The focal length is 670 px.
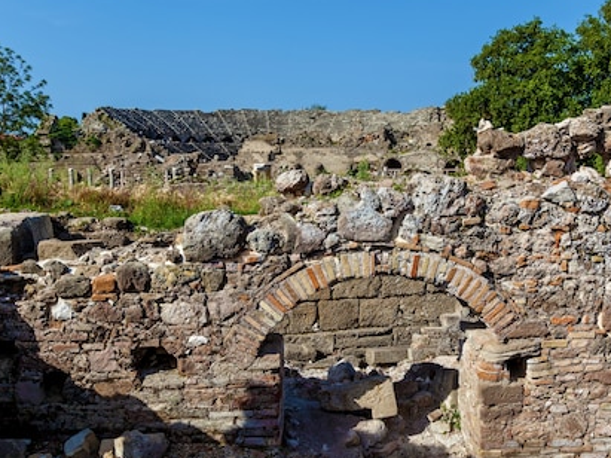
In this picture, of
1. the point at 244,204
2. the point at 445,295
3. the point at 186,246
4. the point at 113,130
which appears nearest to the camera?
the point at 186,246

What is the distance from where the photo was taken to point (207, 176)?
19.0 meters

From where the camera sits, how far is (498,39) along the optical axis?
2959cm

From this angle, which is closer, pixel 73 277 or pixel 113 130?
pixel 73 277

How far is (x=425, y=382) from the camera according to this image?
804 centimetres

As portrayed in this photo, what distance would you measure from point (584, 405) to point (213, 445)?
3573mm

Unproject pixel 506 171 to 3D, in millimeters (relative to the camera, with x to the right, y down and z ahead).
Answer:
(2206, -629, 7207)

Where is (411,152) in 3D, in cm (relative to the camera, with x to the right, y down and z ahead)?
(476, -344, 2977)

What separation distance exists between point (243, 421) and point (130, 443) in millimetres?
1017

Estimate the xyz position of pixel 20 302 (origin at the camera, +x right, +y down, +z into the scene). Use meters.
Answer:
(-2.54, 0.66, 6.11)

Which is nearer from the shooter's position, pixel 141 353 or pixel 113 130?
pixel 141 353

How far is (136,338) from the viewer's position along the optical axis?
6132 millimetres

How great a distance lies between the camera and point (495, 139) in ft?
23.7

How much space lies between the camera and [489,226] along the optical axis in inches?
240

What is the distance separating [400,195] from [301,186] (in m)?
1.15

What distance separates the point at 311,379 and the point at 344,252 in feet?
9.74

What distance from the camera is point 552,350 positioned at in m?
6.17

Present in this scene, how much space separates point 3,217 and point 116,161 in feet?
56.7

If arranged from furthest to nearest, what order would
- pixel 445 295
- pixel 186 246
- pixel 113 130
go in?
pixel 113 130, pixel 445 295, pixel 186 246

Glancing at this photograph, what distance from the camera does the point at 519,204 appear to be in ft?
20.0

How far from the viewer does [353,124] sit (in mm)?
35241

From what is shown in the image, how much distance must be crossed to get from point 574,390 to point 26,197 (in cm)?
723

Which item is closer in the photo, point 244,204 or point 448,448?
point 448,448
